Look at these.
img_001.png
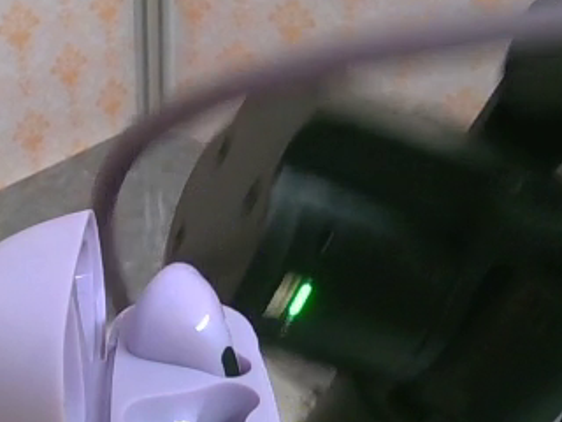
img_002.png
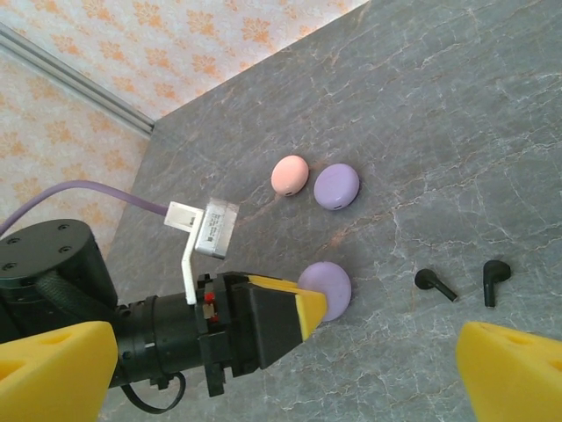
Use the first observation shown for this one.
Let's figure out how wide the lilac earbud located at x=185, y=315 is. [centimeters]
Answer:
1.3 centimeters
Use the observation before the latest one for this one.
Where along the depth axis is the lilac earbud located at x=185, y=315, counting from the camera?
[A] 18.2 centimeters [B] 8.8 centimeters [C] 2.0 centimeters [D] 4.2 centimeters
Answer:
[B] 8.8 centimeters
